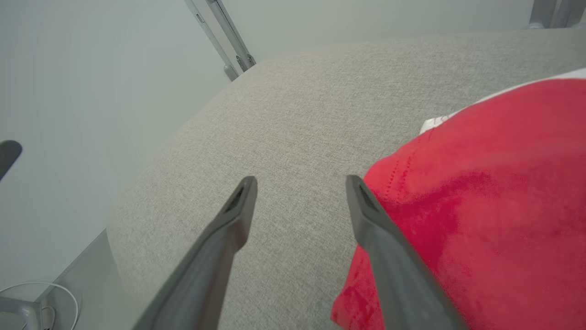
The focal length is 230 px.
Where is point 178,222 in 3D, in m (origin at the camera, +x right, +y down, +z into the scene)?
(-0.131, 0.067, 0.258)

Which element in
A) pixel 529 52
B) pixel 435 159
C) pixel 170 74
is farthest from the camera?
pixel 170 74

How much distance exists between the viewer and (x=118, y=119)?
32.29 inches

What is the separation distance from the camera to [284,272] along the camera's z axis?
163 mm

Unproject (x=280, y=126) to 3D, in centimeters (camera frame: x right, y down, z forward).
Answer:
(-1.5, -4.7, 27.8)

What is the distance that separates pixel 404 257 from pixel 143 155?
1.04 m

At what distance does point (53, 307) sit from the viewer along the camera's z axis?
674mm

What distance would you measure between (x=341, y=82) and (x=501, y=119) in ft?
0.69

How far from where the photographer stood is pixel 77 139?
2.459 feet

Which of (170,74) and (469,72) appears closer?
(469,72)

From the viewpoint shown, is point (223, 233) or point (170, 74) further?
point (170, 74)

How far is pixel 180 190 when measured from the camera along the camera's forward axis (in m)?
0.29

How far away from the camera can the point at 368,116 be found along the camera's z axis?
0.735 ft

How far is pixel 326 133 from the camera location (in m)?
0.23

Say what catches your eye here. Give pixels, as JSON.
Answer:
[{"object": "garment", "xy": [480, 206]}]

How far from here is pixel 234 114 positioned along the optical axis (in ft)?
1.19

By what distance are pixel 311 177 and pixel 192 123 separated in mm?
326

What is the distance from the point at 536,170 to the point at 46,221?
1.16m
